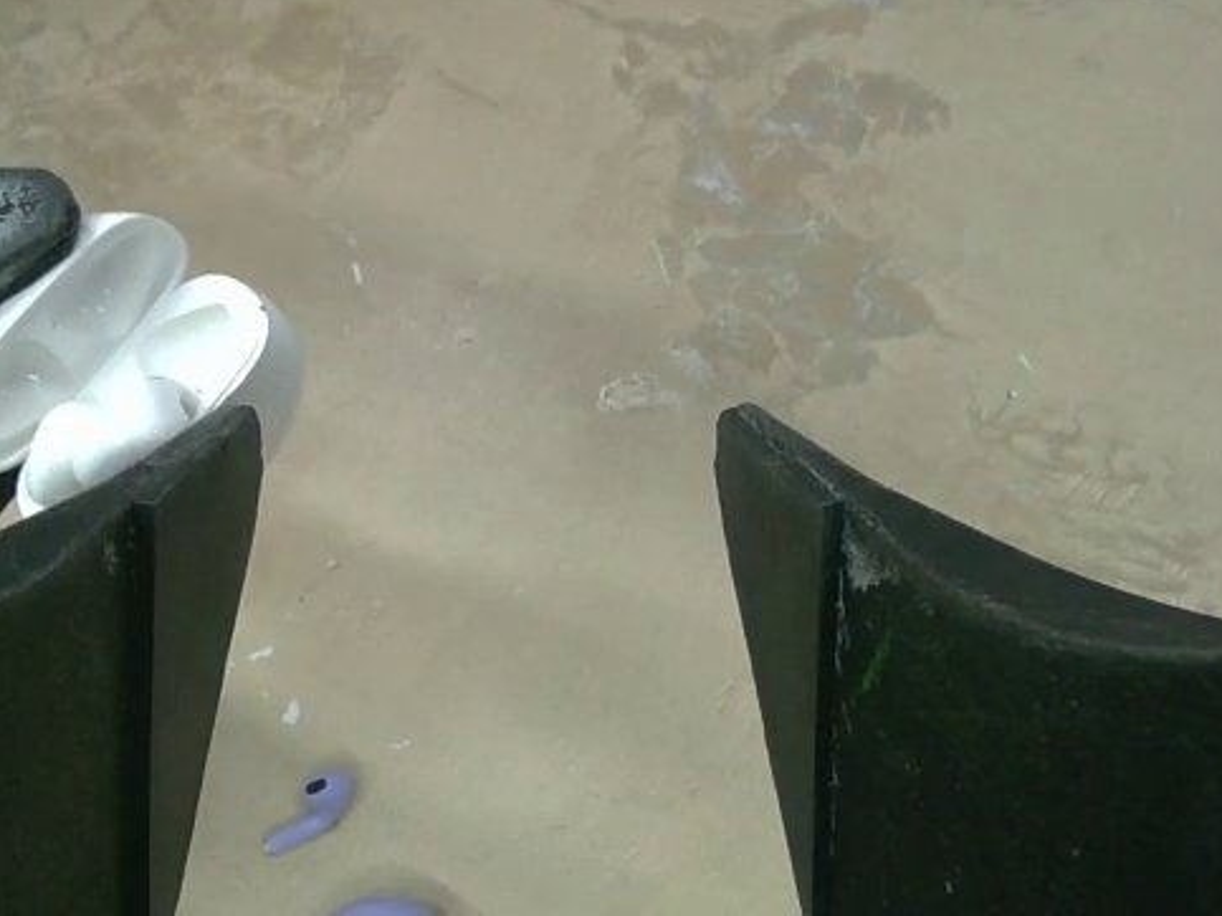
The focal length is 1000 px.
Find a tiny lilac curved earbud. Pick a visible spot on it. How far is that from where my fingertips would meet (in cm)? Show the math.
Where the fingertips would meet: pixel (487, 427), depth ~ 15.0 cm
Tiny lilac curved earbud: pixel (330, 790), depth ~ 30.1 cm
Forward = object depth - fingertip depth = 30.1 - 15.0 = 15.1 cm
Right of the fingertips ~ -4.9 cm
Down from the fingertips ~ 12.7 cm
Straight-line distance = sqrt(forward**2 + right**2 + down**2) = sqrt(15.1**2 + (-4.9)**2 + 12.7**2) = 20.3 cm
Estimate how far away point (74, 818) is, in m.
0.084
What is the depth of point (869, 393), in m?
0.328
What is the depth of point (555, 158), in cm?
38.7
